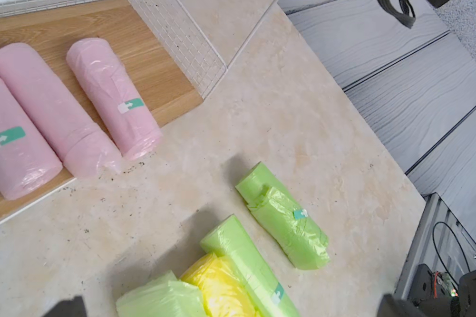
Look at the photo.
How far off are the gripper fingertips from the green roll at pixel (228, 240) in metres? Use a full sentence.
The gap from the gripper tips to the green roll at pixel (228, 240) is around 0.256 m.
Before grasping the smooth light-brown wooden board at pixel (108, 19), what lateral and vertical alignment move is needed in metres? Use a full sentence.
Lining up the fingers on the smooth light-brown wooden board at pixel (108, 19) means moving them 0.155 m left and 0.016 m up.
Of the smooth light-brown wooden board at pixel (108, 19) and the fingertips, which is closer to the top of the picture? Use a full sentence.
The smooth light-brown wooden board at pixel (108, 19) is closer to the top edge than the fingertips.
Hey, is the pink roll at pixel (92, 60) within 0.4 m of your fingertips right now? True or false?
True.
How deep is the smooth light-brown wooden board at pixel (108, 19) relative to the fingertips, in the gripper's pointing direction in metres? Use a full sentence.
In the pointing direction, the distance still to close between the jaws and the smooth light-brown wooden board at pixel (108, 19) is 0.387 m.
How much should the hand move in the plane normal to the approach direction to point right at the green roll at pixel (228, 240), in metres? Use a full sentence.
To line the gripper up with the green roll at pixel (228, 240) in its own frame, it should move 0.007 m right and 0.167 m down.
